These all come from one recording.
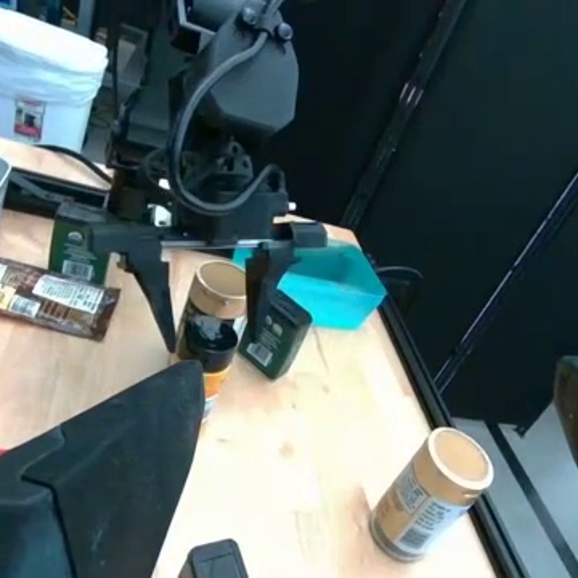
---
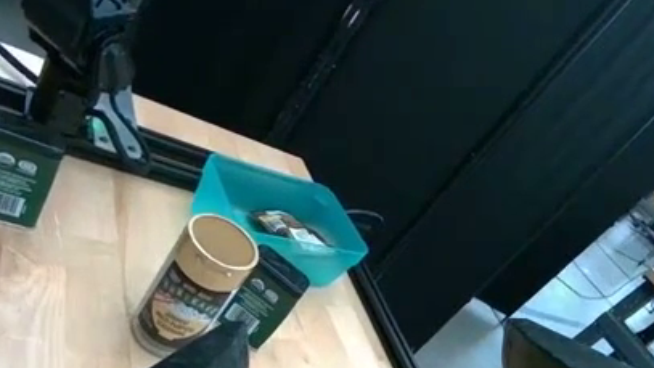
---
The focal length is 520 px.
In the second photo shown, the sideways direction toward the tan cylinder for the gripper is left.
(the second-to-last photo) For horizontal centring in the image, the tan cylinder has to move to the left.
